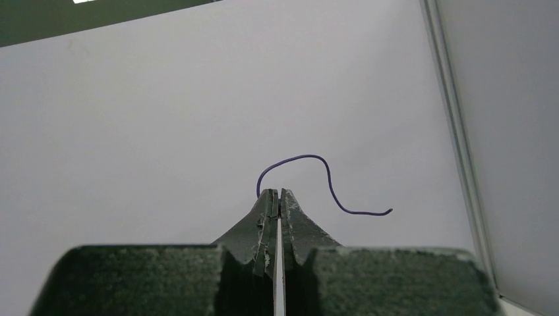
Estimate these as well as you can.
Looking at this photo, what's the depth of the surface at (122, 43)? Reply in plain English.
Roughly 18.2 in from the viewpoint.
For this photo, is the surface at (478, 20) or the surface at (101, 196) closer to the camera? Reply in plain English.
That's the surface at (101, 196).
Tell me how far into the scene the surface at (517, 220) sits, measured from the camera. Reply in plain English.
Somewhere near 27.8 in.
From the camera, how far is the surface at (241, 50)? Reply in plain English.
20.8 in, roughly.
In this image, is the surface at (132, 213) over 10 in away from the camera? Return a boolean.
True
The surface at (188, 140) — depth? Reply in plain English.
Approximately 20.1 in.
